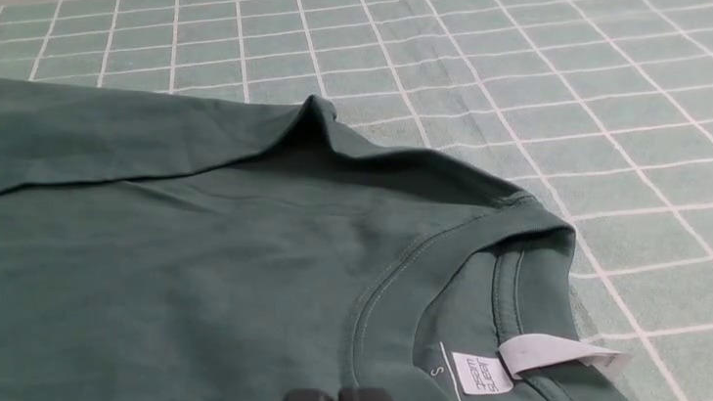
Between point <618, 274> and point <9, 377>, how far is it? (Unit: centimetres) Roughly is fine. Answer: It comes to 26 cm.
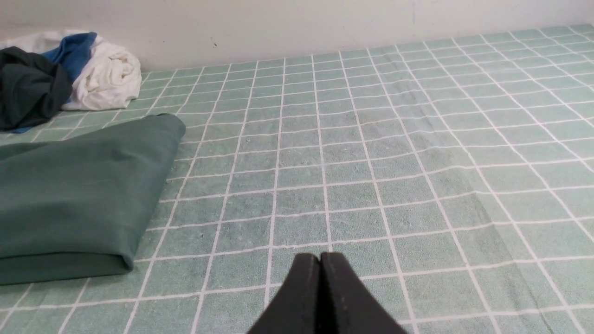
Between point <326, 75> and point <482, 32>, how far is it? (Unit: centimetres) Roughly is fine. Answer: It comes to 29 cm.
